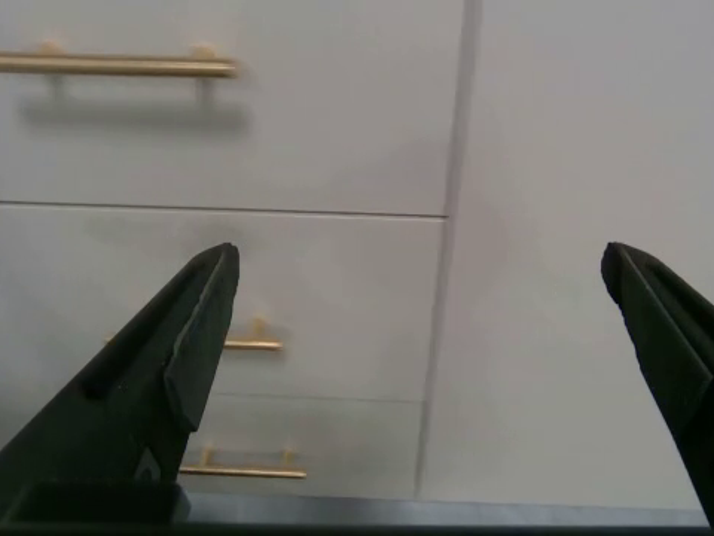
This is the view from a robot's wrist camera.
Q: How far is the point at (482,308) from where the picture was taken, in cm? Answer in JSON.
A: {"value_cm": 45}
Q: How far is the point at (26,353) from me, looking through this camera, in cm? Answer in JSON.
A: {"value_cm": 51}
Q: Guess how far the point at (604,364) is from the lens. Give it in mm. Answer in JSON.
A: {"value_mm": 508}
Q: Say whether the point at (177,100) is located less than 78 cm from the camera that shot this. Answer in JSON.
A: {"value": true}
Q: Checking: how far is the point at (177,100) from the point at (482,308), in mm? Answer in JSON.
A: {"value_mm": 306}
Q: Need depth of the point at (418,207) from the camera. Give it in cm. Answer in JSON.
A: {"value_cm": 38}
